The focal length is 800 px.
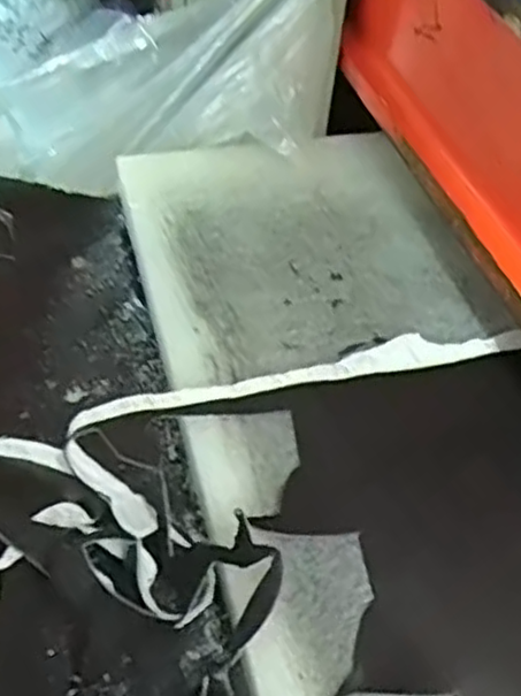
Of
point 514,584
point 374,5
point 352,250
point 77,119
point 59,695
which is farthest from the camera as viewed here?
point 77,119

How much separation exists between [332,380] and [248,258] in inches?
5.51

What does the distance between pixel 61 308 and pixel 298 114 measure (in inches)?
10.93

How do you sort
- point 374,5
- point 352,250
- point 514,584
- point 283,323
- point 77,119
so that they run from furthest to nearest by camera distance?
1. point 77,119
2. point 374,5
3. point 352,250
4. point 283,323
5. point 514,584

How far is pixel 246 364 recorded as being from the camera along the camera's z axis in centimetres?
60.4

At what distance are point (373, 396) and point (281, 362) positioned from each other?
0.08 meters

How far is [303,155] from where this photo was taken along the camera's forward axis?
750 mm

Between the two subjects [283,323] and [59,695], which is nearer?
[59,695]

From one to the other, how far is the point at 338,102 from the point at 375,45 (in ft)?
0.26

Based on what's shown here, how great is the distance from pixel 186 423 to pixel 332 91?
0.43 m

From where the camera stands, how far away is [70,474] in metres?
0.56

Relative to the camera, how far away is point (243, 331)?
0.62m

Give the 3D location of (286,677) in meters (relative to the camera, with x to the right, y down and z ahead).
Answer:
(0.015, 0.180, 0.451)

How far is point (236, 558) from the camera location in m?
0.48

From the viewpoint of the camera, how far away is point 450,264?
0.69m

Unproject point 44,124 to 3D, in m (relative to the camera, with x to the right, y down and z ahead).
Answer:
(-0.269, -0.278, 0.997)

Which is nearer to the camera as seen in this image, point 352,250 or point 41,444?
point 41,444

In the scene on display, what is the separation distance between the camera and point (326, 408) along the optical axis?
0.57 metres

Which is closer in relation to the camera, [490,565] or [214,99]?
[490,565]

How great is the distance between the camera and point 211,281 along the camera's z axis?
0.64 meters

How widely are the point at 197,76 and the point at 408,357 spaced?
0.39 metres

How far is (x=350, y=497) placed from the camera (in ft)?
1.77

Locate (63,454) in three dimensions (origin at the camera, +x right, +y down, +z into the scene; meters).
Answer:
(-0.130, 0.070, 0.543)
